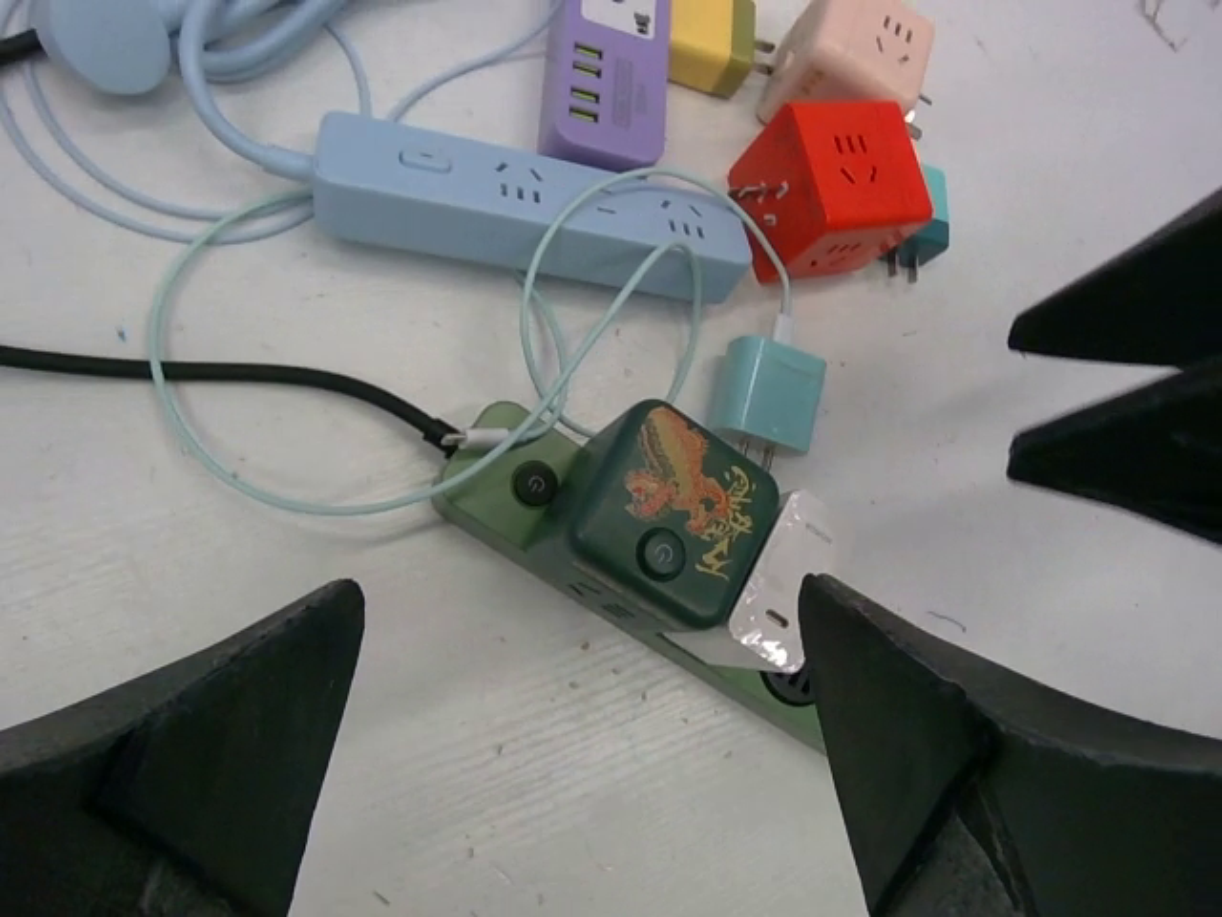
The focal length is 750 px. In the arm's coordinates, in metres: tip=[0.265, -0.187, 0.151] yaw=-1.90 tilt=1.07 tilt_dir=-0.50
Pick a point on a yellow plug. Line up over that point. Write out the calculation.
Yellow plug: at (715, 46)
Going straight down, the gripper lands at: (483, 602)
Offset right in the picture ≈ 0.093 m
Offset up in the picture ≈ 0.251 m
Picture right, in the arm's axes = (cos(yaw), sin(yaw)) = (cos(-1.90), sin(-1.90)) = (-0.323, -0.946)
Picture up, in the arm's axes = (-sin(yaw), cos(yaw)) = (0.946, -0.323)
Move = offset right × picture right + offset up × picture up = 0.093 × (-0.323, -0.946) + 0.251 × (0.946, -0.323) = (0.207, -0.169) m
New position = tip + move = (0.265, -0.187) + (0.207, -0.169) = (0.472, -0.356) m
Length of the move = √(0.207² + (-0.169)²) = 0.267 m
Lined up already (within 0.02 m)? 0.267 ≥ 0.02, so no
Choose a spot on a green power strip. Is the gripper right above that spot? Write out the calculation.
Green power strip: at (485, 507)
Going straight down, the gripper lands at: (483, 602)
Offset right in the picture ≈ -0.005 m
Offset up in the picture ≈ 0.032 m
Picture right, in the arm's axes = (cos(yaw), sin(yaw)) = (cos(-1.90), sin(-1.90)) = (-0.323, -0.946)
Picture up, in the arm's axes = (-sin(yaw), cos(yaw)) = (0.946, -0.323)
Move = offset right × picture right + offset up × picture up = -0.005 × (-0.323, -0.946) + 0.032 × (0.946, -0.323) = (0.032, -0.006) m
New position = tip + move = (0.265, -0.187) + (0.032, -0.006) = (0.297, -0.193) m
Length of the move = √(0.032² + (-0.006)²) = 0.033 m
Lined up (within 0.02 m)? 0.033 ≥ 0.02, so no
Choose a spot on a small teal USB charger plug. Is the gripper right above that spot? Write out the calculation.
Small teal USB charger plug: at (770, 383)
Going straight down, the gripper lands at: (483, 602)
Offset right in the picture ≈ 0.112 m
Offset up in the picture ≈ 0.090 m
Picture right, in the arm's axes = (cos(yaw), sin(yaw)) = (cos(-1.90), sin(-1.90)) = (-0.323, -0.946)
Picture up, in the arm's axes = (-sin(yaw), cos(yaw)) = (0.946, -0.323)
Move = offset right × picture right + offset up × picture up = 0.112 × (-0.323, -0.946) + 0.090 × (0.946, -0.323) = (0.049, -0.135) m
New position = tip + move = (0.265, -0.187) + (0.049, -0.135) = (0.314, -0.322) m
Length of the move = √(0.049² + (-0.135)²) = 0.144 m
Lined up (within 0.02 m)? 0.144 ≥ 0.02, so no
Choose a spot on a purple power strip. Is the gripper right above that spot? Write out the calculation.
Purple power strip: at (608, 46)
Going straight down, the gripper lands at: (483, 602)
Offset right in the picture ≈ 0.040 m
Offset up in the picture ≈ 0.231 m
Picture right, in the arm's axes = (cos(yaw), sin(yaw)) = (cos(-1.90), sin(-1.90)) = (-0.323, -0.946)
Picture up, in the arm's axes = (-sin(yaw), cos(yaw)) = (0.946, -0.323)
Move = offset right × picture right + offset up × picture up = 0.040 × (-0.323, -0.946) + 0.231 × (0.946, -0.323) = (0.206, -0.112) m
New position = tip + move = (0.265, -0.187) + (0.206, -0.112) = (0.471, -0.299) m
Length of the move = √(0.206² + (-0.112)²) = 0.234 m
Lined up (within 0.02 m)? 0.234 ≥ 0.02, so no
